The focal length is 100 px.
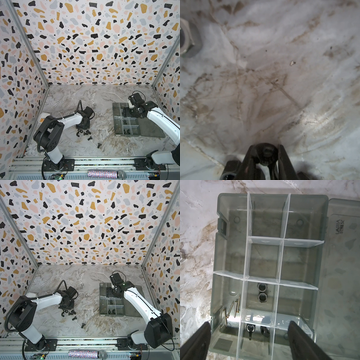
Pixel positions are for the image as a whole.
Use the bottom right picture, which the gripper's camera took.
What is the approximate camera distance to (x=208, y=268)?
22.7cm

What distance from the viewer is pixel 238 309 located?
0.238 meters

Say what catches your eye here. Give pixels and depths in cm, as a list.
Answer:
- smoky grey box [323, 226]: 20.4 cm

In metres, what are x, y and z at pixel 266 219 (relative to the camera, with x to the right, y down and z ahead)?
(-0.011, -0.108, 0.231)

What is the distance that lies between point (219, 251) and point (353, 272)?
282mm

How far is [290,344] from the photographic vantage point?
95 millimetres

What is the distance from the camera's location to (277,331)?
0.809 feet

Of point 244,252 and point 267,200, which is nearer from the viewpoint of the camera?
point 267,200

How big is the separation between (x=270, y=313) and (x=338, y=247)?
0.652 ft

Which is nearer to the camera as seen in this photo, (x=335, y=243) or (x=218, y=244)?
(x=218, y=244)

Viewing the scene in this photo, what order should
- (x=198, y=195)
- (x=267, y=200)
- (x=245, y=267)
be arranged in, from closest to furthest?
(x=245, y=267), (x=267, y=200), (x=198, y=195)

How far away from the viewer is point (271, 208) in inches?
8.97

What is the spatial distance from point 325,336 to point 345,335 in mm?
40

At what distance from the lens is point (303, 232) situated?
23.9 cm

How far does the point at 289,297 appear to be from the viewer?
24.4cm

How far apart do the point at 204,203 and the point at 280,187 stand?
0.597ft

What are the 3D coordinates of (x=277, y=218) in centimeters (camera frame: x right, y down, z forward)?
(1.5, -10.8, 23.4)

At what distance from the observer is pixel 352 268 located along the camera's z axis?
250mm
